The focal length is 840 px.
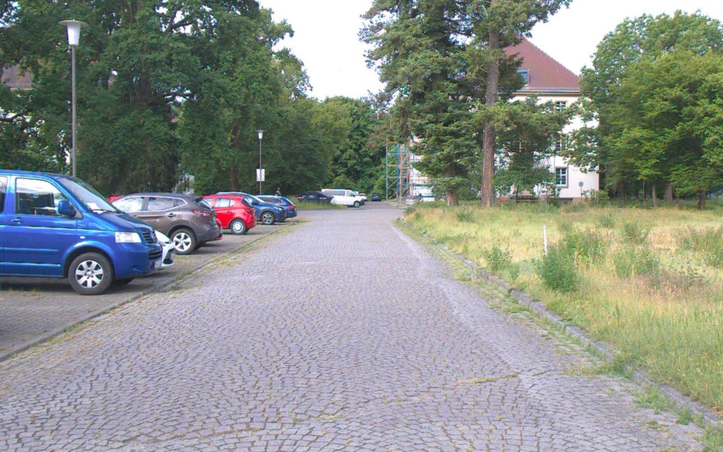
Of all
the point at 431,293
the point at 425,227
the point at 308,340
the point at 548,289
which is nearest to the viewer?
the point at 308,340

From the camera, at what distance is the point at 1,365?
28.3 feet

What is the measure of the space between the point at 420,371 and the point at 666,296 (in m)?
5.00

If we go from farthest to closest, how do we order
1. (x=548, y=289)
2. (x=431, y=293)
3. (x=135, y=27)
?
(x=135, y=27) > (x=431, y=293) > (x=548, y=289)

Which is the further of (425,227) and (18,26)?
(18,26)

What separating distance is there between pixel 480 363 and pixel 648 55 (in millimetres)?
71776

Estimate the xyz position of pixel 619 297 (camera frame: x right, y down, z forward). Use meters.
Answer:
(3.16, 0.83, 10.15)

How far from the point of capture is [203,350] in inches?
336

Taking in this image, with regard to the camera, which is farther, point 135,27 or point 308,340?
point 135,27

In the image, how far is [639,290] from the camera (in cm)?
1134

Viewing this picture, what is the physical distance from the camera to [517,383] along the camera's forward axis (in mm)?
7028

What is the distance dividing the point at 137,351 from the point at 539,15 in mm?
51597

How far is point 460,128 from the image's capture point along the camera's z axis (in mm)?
54307

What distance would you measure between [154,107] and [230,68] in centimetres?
754

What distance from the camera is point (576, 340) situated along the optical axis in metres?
9.24

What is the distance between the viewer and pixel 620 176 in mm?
65568

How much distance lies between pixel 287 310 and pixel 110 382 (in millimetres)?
4411

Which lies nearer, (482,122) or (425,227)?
(425,227)

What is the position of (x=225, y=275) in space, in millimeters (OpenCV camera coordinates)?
(-2789, 961, 17467)

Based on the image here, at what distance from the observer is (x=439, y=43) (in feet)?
181

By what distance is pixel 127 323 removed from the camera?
11.0m

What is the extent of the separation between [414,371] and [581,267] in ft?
22.3

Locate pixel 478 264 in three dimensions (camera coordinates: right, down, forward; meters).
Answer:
(2.55, 0.80, 18.21)
